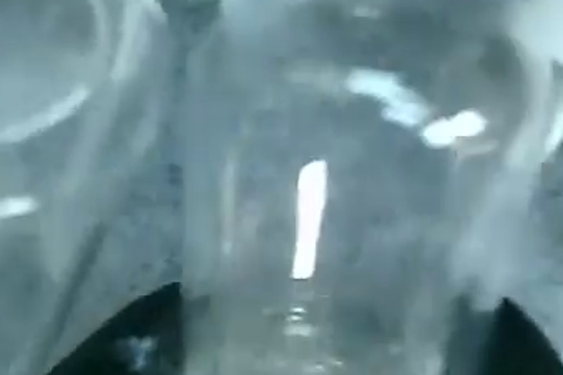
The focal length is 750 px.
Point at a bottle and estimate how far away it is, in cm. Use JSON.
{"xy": [364, 128], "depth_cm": 10.1}
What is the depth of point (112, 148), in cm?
11.2
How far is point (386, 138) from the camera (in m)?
0.102
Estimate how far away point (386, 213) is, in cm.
10.7
